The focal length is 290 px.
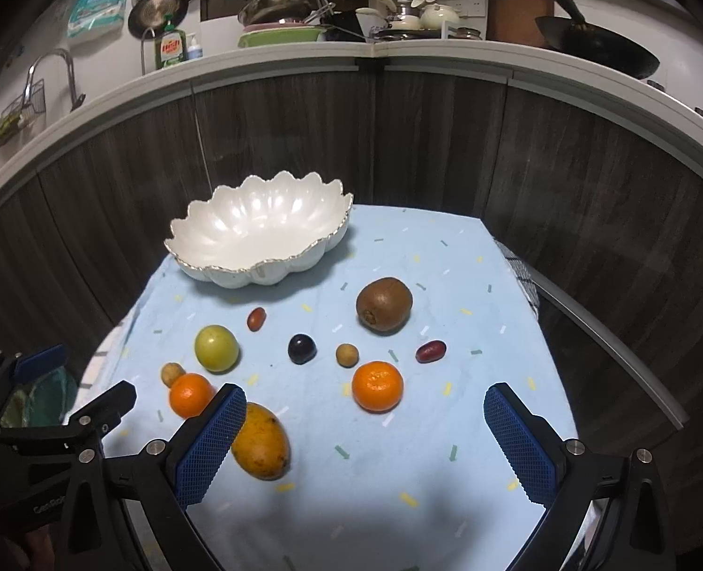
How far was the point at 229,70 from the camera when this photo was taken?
1.422ft

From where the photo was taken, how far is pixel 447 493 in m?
0.176

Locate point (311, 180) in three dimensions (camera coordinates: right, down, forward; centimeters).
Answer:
(-7.0, -18.6, 48.3)

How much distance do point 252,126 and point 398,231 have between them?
40.6 centimetres

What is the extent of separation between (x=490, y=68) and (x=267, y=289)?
0.512m

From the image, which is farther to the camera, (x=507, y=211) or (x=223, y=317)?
(x=507, y=211)

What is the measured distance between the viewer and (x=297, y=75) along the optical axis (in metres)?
0.516

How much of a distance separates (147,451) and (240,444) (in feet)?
0.496

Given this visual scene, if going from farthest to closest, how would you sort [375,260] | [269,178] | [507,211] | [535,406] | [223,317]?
[269,178], [507,211], [375,260], [223,317], [535,406]

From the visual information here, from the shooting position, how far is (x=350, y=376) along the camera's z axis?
0.887 ft

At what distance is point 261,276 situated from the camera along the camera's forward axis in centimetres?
31.6

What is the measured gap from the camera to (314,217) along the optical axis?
0.477 m

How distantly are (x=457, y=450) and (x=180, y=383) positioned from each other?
255 millimetres

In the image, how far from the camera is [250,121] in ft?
1.743

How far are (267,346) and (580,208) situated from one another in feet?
1.574

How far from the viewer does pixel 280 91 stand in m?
0.521

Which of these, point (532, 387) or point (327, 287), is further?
point (327, 287)

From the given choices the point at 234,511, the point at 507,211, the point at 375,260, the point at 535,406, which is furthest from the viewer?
the point at 507,211

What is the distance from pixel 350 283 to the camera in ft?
1.217

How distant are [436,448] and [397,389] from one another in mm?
63

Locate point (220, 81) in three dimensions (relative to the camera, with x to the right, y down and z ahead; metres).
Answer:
(-0.273, -0.422, 0.439)

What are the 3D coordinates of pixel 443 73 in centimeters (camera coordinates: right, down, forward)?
(17.3, -42.3, 43.6)

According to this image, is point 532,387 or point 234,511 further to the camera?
point 532,387
